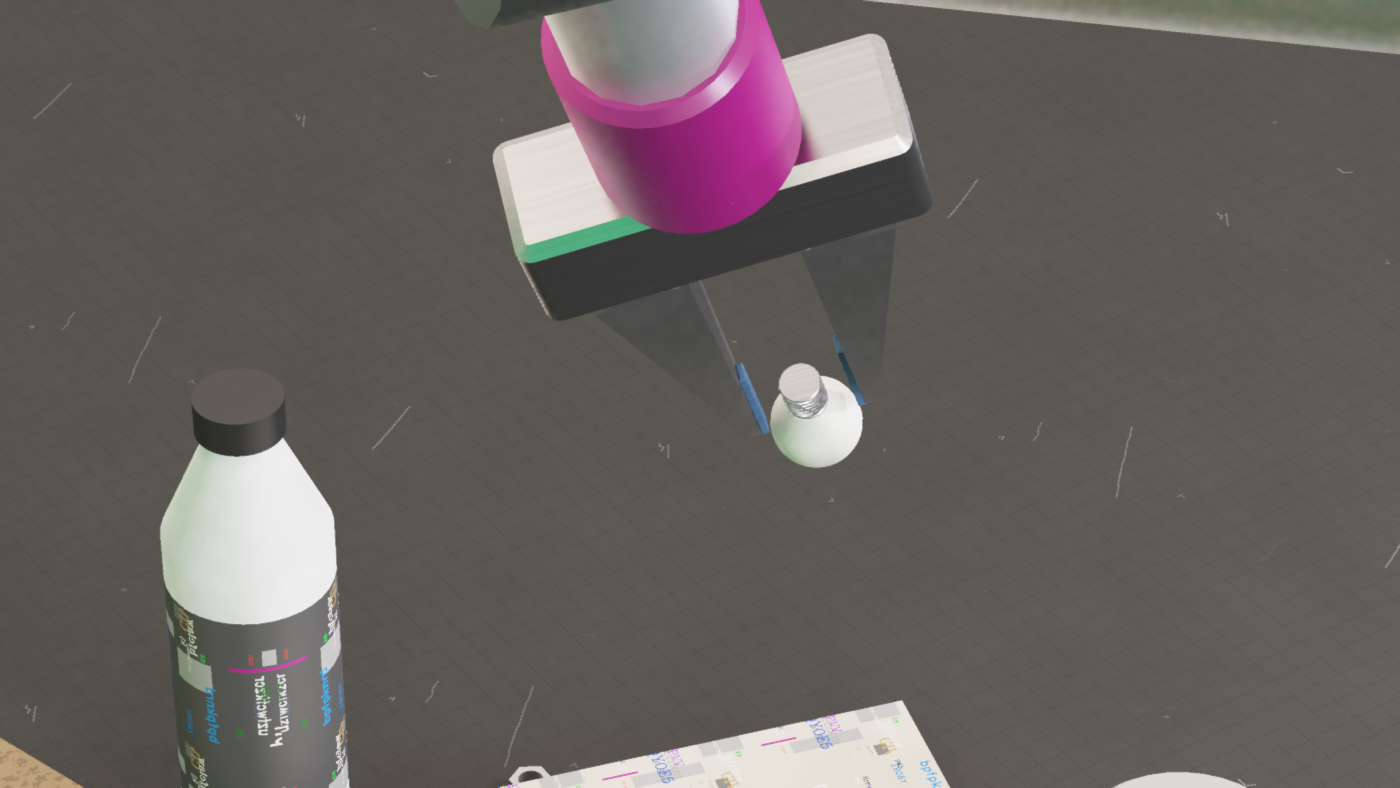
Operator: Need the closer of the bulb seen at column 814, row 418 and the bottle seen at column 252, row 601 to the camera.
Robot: The bulb
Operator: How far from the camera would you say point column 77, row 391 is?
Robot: 1.9 m
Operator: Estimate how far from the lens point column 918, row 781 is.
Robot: 1.7 m
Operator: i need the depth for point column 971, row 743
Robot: 1.8 m
